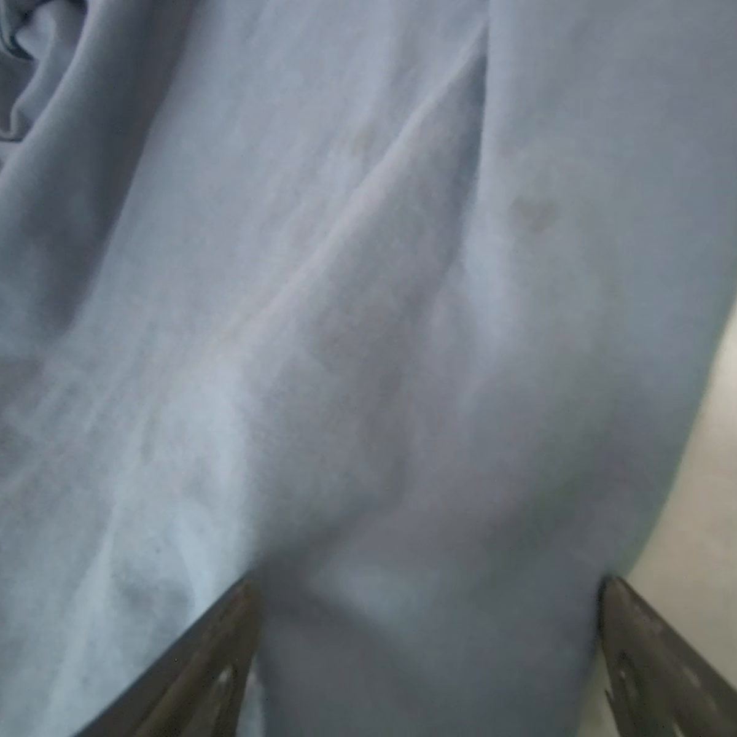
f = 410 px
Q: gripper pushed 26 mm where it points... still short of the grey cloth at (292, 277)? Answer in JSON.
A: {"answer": true}
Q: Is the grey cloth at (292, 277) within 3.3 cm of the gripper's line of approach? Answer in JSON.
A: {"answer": false}
